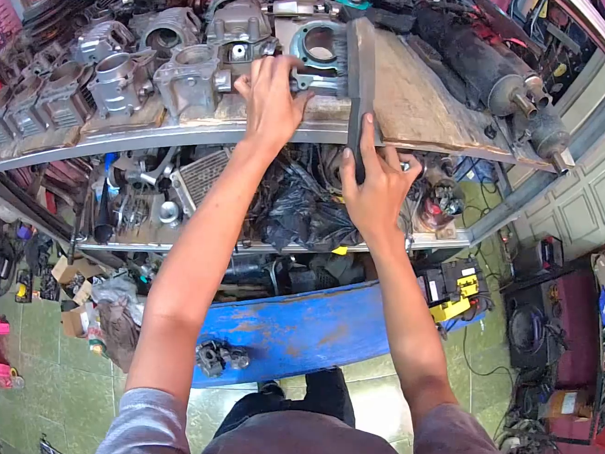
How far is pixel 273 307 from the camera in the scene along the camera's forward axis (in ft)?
2.97

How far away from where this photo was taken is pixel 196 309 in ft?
1.02

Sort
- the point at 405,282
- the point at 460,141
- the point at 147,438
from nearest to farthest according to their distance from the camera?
1. the point at 147,438
2. the point at 405,282
3. the point at 460,141

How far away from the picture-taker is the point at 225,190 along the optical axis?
34.0 centimetres

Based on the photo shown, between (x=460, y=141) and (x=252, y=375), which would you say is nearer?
(x=460, y=141)

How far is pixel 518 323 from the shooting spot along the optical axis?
4.345 feet

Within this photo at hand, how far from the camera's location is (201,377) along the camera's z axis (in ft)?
2.35

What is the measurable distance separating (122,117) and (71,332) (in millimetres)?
1356

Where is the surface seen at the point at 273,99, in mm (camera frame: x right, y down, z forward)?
(-34, -164, 340)

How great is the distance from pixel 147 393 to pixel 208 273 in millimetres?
159

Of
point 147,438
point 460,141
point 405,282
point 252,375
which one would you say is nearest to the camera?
point 147,438

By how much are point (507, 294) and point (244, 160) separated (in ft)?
6.28

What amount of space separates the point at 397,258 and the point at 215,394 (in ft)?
4.00

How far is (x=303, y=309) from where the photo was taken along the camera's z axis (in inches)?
35.69

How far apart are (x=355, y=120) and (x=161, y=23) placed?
40.9cm

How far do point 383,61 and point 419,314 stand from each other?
1.677 feet

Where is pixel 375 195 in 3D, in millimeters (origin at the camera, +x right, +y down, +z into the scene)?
(90, -39, 343)

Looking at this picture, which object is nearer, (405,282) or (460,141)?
(405,282)

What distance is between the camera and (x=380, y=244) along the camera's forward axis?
1.217 feet

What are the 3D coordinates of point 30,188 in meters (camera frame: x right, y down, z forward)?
(-0.935, -0.140, 0.644)

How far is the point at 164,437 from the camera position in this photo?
179 millimetres

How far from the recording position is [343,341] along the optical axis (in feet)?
2.87
